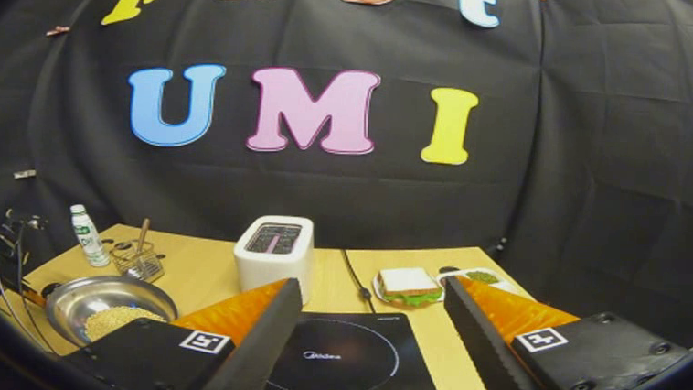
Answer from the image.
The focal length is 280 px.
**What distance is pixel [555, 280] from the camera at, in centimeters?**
Approximately 70.4 cm

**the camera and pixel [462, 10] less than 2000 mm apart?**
Yes

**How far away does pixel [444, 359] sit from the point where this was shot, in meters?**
Approximately 0.326 m

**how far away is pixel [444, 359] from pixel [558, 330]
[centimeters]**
Approximately 36.0 cm

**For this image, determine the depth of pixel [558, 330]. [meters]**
Approximately 0.060 m

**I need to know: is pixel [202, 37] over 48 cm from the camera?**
Yes

